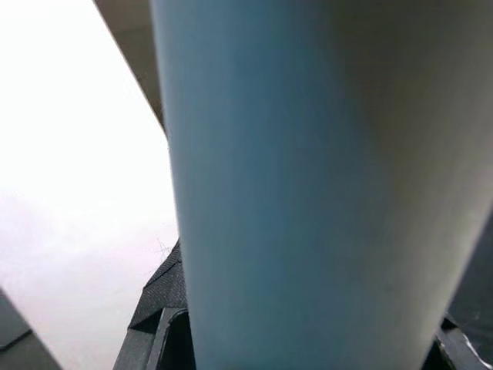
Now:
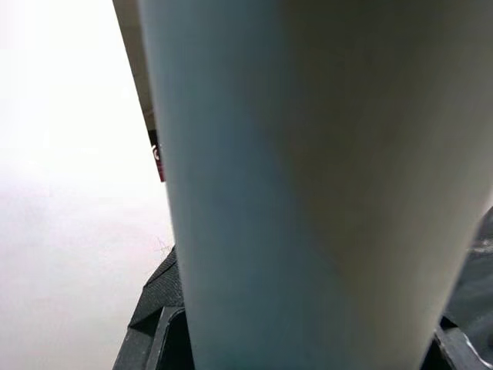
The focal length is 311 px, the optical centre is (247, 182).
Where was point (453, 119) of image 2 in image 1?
out of view
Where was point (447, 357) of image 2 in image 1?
on the gripper
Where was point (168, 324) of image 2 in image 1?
on the gripper
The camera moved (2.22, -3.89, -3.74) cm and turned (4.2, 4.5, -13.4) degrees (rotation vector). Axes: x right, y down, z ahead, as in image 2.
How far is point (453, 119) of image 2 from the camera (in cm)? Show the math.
Match in image 1: out of view, so can't triangulate
Depth: about 4.4 cm
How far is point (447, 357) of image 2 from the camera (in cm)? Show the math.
Match in image 1: it moves with the camera, so can't triangulate
Depth: about 6.2 cm
